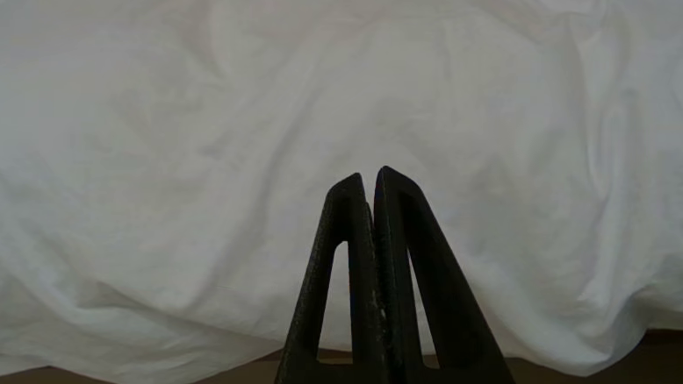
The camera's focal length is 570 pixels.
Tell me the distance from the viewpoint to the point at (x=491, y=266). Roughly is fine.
0.42 metres.
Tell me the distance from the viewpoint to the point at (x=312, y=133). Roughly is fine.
0.42 metres.
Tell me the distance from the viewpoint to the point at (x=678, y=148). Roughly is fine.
0.40 metres.
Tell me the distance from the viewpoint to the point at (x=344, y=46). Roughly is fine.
0.45 metres.
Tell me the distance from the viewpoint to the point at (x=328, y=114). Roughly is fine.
0.42 metres.
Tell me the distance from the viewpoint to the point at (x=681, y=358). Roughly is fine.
0.71 metres.
